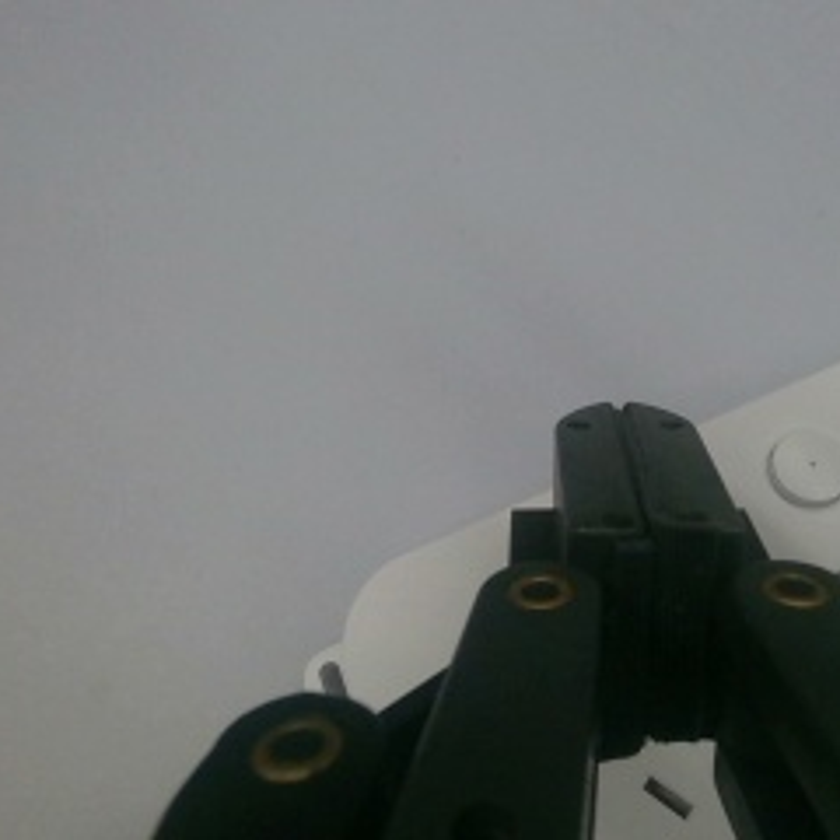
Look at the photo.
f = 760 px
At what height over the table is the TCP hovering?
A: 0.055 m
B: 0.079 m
A
